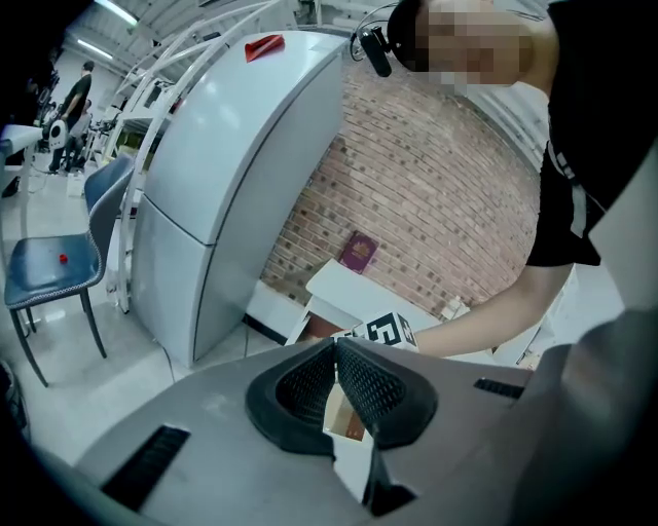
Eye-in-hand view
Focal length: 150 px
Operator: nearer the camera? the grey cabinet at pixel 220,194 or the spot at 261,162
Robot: grey cabinet at pixel 220,194
